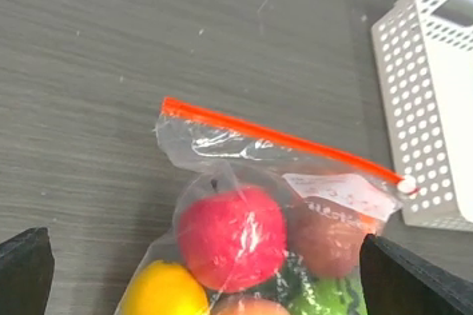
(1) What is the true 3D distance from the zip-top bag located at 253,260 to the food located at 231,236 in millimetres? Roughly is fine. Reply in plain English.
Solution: Around 23 millimetres.
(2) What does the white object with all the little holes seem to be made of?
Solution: It seems to be made of white plastic.
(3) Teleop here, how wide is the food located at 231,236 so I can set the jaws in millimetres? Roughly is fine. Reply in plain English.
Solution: Roughly 76 millimetres.
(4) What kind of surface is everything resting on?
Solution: Everything is resting on a dark grey surface with a wood-grain look.
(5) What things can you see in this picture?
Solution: A clear bag of colourful round, fruit-like items, a white perforated basket, and dark gripper fingers.
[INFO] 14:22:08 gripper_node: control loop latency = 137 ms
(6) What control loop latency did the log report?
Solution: The log reported a control loop latency of 137 ms.
